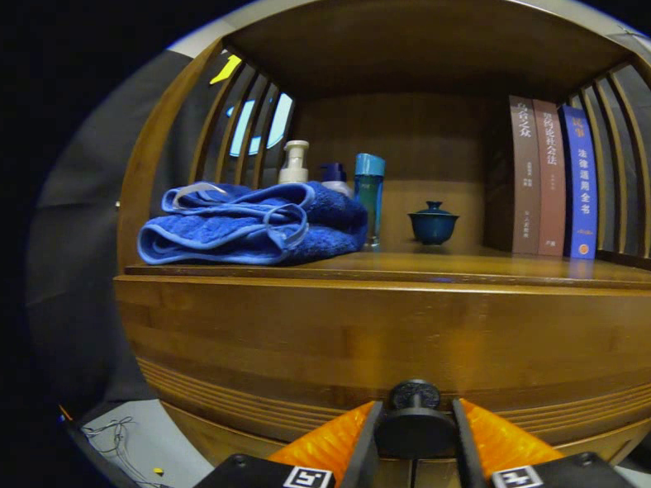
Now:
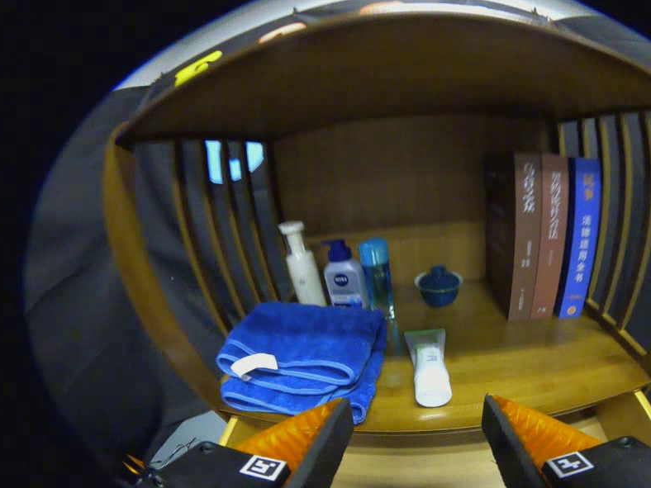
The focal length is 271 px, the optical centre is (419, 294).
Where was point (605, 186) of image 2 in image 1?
[595, 134]
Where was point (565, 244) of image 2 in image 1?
[565, 174]
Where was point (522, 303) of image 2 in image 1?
[528, 229]
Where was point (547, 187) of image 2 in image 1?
[540, 121]
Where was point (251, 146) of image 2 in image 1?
[284, 98]
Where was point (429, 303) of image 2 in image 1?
[420, 239]
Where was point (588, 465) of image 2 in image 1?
on the gripper
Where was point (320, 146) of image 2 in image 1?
[342, 108]
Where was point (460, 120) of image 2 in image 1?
[467, 99]
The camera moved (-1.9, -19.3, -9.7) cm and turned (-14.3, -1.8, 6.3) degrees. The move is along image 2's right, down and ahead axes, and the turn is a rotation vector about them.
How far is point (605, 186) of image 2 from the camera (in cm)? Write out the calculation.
In image 1: (595, 134)
Lens distortion: too large to triangulate
Depth by eye: about 27.9 cm
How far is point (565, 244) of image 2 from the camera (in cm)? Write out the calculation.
In image 1: (565, 174)
Lens distortion: too large to triangulate
Depth by eye: about 32.8 cm
